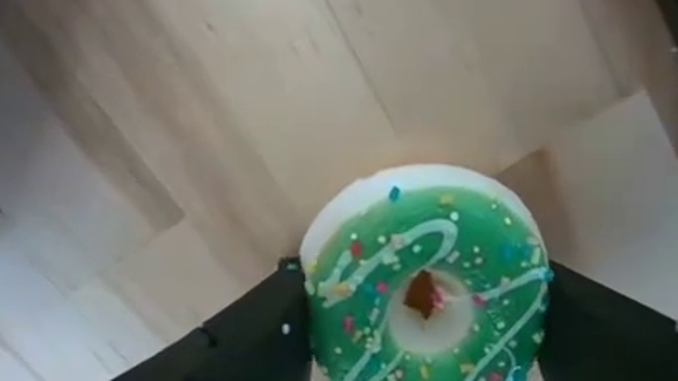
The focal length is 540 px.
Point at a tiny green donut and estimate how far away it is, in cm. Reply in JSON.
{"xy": [425, 259], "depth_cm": 9.2}
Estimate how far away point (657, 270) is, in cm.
11.3
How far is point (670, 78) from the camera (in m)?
0.10
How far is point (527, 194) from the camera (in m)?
0.11
